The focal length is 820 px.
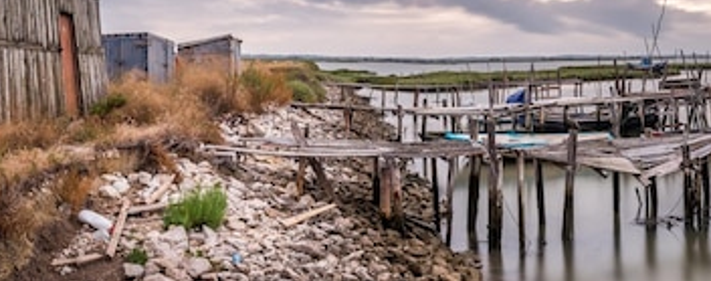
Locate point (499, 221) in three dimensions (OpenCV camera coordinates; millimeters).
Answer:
(2905, 1625, 16243)

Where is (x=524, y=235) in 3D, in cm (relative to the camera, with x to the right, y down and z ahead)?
(338, 190, 1612)

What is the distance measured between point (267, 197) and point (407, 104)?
41.0 metres

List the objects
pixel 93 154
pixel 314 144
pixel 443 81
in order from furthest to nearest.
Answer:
pixel 443 81, pixel 314 144, pixel 93 154

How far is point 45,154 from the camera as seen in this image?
43.7ft

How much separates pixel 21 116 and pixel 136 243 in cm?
681

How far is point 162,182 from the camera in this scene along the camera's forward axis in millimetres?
13091

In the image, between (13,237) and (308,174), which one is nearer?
(13,237)

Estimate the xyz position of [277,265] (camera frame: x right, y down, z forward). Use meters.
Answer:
(-1.01, 1.65, 10.87)

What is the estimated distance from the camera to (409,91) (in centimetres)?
6356

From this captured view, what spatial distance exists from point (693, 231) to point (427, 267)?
7.78 metres

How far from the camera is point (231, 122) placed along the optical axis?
2104cm

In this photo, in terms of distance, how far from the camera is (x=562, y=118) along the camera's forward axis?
1363 inches

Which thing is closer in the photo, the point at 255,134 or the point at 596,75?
the point at 255,134

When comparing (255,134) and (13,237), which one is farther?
(255,134)

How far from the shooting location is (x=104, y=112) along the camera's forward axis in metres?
17.9

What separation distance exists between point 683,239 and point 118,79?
16.2 metres

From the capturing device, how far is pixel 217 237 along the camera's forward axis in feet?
37.2

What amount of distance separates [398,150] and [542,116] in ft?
61.8

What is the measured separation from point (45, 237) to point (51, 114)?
7855mm

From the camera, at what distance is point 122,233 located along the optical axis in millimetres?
10713

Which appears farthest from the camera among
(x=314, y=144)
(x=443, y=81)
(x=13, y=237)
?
(x=443, y=81)

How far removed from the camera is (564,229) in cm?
1657
